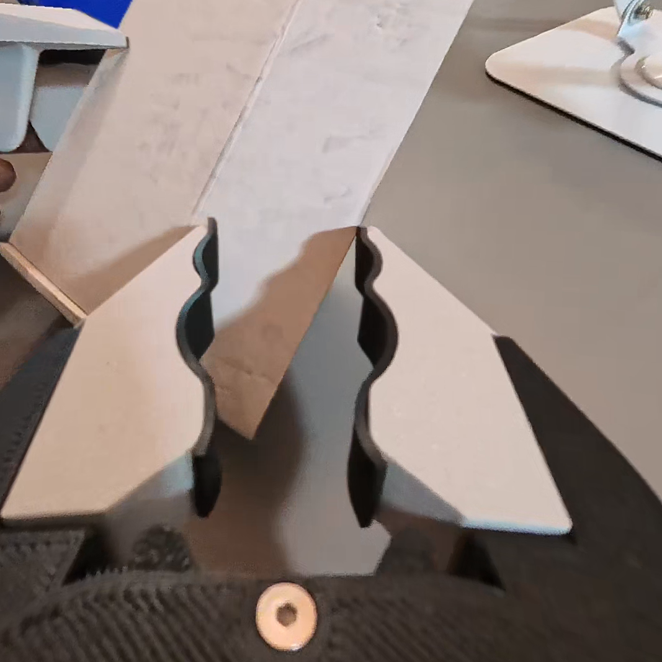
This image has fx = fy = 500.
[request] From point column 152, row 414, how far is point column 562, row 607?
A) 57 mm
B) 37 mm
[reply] A
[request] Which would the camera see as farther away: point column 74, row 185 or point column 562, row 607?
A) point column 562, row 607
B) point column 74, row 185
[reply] B
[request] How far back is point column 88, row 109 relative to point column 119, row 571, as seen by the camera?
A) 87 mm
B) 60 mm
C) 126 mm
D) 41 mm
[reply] C
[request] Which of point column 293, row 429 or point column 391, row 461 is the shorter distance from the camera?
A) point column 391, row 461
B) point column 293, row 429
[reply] A
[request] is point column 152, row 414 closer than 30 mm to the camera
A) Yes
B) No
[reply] B
